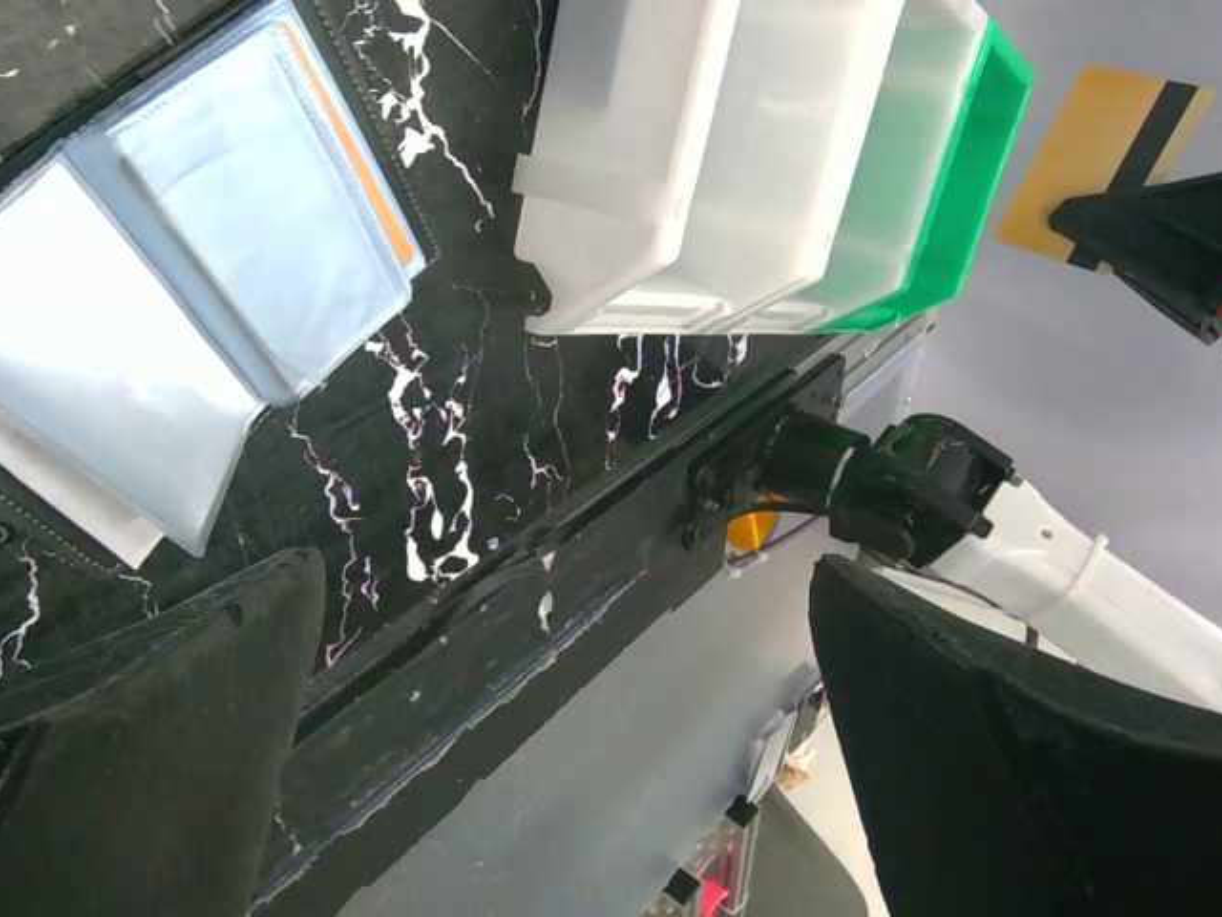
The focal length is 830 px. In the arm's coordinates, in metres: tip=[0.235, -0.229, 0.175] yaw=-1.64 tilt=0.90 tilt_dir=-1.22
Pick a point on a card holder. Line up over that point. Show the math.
Card holder: pixel (142, 291)
Going straight down, the gripper lands at: (172, 351)
Gap right in the picture ≈ -0.003 m
Gap up in the picture ≈ 0.018 m
Picture right, in the arm's axes = (cos(yaw), sin(yaw)) = (cos(-1.64), sin(-1.64)) = (-0.069, -0.998)
Picture up, in the arm's axes = (-sin(yaw), cos(yaw)) = (0.998, -0.069)
Move = gap right × picture right + gap up × picture up = -0.003 × (-0.069, -0.998) + 0.018 × (0.998, -0.069) = (0.018, 0.002) m
Goal = tip + move = (0.235, -0.229) + (0.018, 0.002) = (0.253, -0.227) m
Length of the move = √(0.018² + 0.002²) = 0.018 m
Lined up before the move (within 0.02 m)? 0.018 < 0.02, so yes
